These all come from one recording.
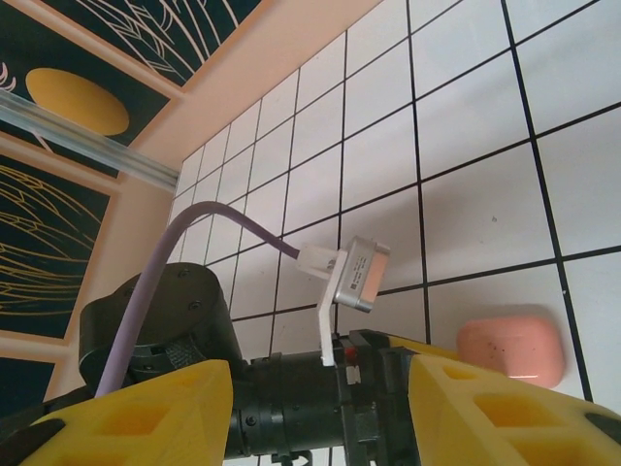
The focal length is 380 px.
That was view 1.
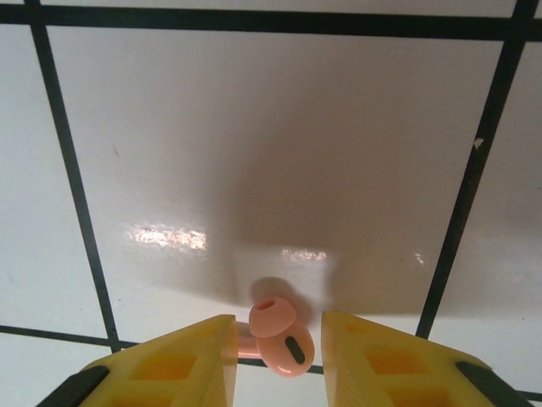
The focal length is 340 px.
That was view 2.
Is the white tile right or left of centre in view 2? left
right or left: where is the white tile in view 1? right
